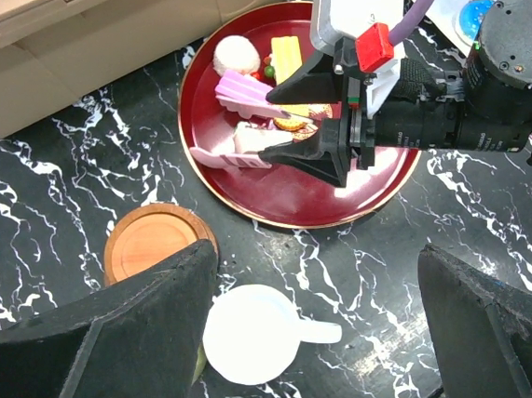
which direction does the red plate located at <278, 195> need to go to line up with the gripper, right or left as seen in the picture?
right
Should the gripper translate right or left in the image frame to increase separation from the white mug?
right
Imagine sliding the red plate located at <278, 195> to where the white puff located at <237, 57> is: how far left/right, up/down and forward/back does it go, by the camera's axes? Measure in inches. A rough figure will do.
left by 2 inches; up by 7 inches; forward by 0 inches
